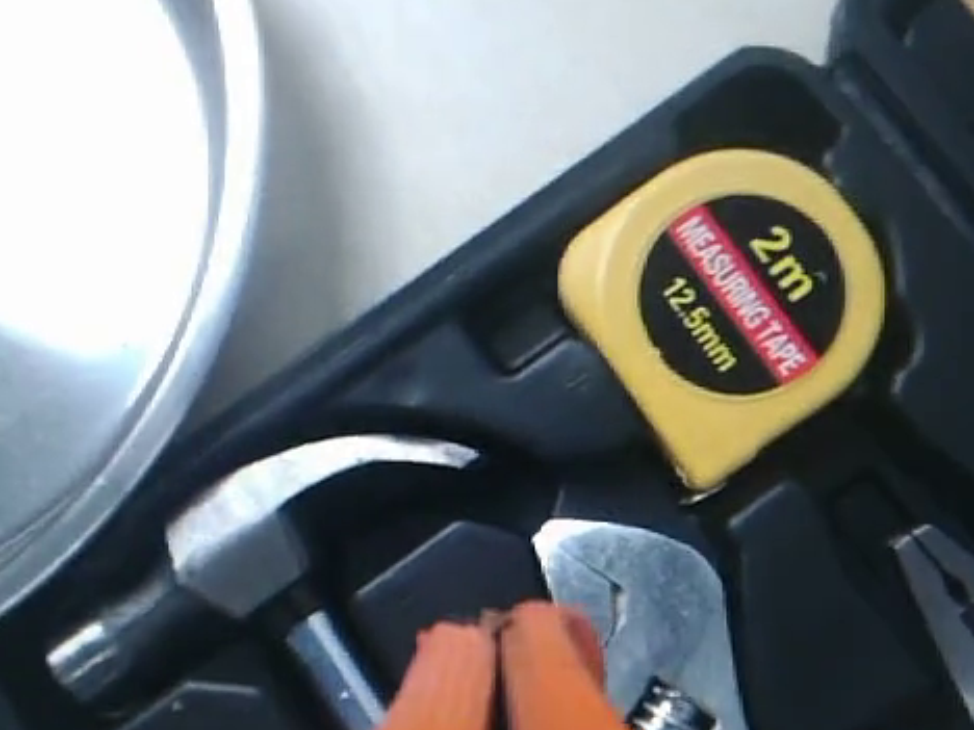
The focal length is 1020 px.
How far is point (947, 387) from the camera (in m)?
0.200
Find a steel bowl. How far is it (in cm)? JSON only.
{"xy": [53, 119], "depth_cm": 24.9}
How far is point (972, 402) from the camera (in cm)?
20.0
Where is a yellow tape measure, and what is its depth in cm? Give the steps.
Pixel: (727, 290)
Endpoints: (620, 377), (854, 214)
Size in pixels = √((854 − 620)² + (377 − 214)²) = 285 px
Physical size ≈ 5.6 cm
Distance = focal length × physical size ÷ size in pixels = 1020 × 5.6 ÷ 285 = 20.0 cm
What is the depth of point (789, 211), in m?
0.203
